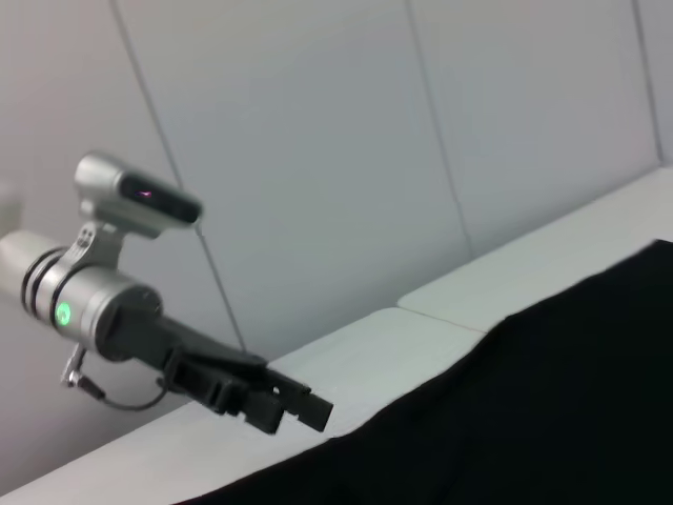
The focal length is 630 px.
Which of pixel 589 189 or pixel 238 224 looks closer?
pixel 238 224

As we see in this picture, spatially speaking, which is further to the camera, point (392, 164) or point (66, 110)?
point (392, 164)

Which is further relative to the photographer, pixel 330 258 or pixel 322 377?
pixel 330 258

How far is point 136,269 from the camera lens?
2.734 feet

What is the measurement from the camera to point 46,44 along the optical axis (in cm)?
75.9

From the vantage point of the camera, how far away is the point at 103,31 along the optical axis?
2.551 ft

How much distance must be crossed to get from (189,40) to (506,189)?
1.729ft

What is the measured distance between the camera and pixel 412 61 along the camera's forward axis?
0.925 meters

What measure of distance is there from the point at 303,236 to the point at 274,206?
0.060 metres

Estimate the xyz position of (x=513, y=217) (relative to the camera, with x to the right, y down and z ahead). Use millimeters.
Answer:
(277, -60, 1035)

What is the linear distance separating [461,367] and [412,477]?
0.551 ft

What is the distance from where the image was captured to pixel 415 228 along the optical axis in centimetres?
97.4

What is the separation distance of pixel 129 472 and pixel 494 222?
2.130 ft

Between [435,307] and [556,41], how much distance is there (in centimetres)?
48.1

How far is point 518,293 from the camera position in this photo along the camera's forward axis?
0.782 m

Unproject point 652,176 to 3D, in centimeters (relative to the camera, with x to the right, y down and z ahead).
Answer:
(51.5, -13.0, 107.1)

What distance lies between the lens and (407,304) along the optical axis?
867 mm

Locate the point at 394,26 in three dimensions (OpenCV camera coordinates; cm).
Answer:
(7.4, -32.2, 90.7)

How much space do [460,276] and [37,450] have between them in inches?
23.68

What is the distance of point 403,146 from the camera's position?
37.16 inches

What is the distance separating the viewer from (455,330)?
0.736 meters
